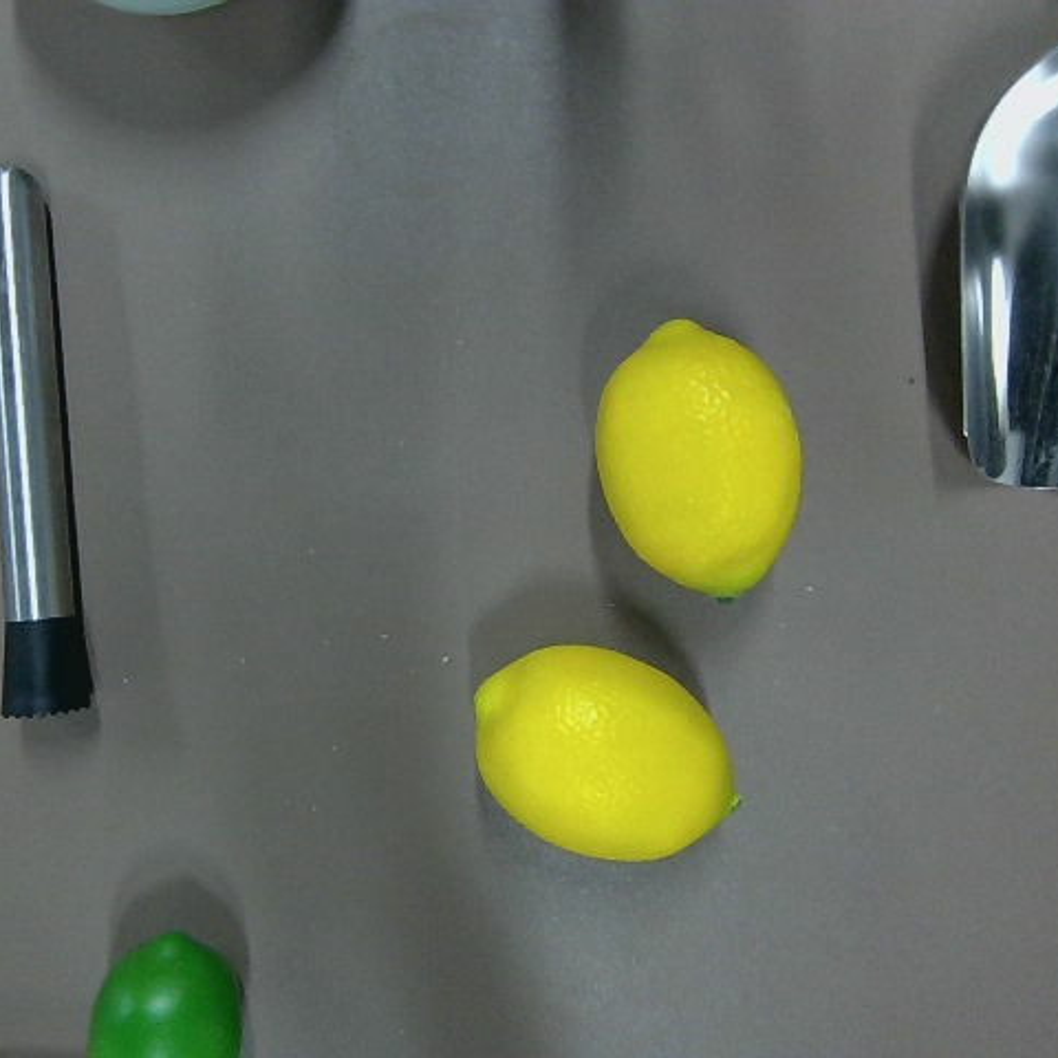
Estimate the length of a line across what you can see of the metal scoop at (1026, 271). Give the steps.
Real span ≈ 13.7 cm
Edges: (1026, 73), (1026, 486)
Span in pixels = 486 − 73 = 413 px
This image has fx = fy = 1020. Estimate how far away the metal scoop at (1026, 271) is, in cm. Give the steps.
Depth = focal length × real span / span in pixels = 1020 × 13.7 / 413 = 33.8 cm
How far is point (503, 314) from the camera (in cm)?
38.2
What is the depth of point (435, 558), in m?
0.383
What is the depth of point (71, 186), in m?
0.400
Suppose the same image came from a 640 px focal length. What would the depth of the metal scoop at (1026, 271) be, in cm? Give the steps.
Depth = focal length × real span / span in pixels = 640 × 13.7 / 413 = 21.2 cm
